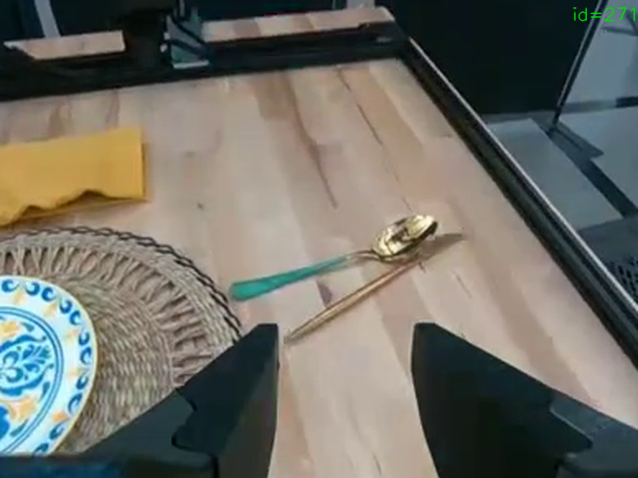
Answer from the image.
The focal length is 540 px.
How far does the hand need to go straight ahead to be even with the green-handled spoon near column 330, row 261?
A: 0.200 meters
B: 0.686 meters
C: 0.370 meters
C
